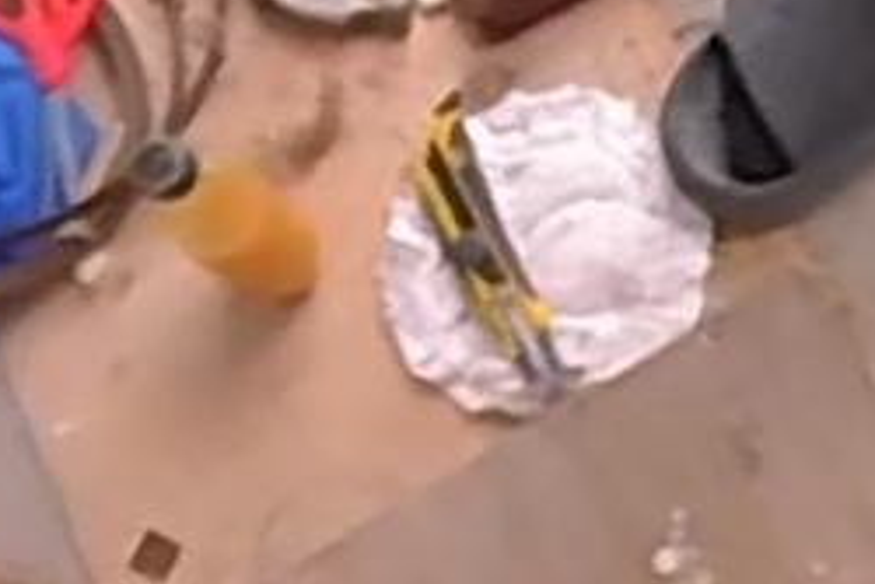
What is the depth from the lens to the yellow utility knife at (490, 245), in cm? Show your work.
Edge pixels: (430, 109), (547, 400)
Actual size parallel to the image plane ≈ 17.1 cm
Size in pixels = √((547 − 430)² + (400 − 109)²) = 314 px
Focal length ≈ 2390 px
Distance from the camera = focal length × actual size ÷ size in pixels = 2390 × 17.1 ÷ 314 = 130.2 cm
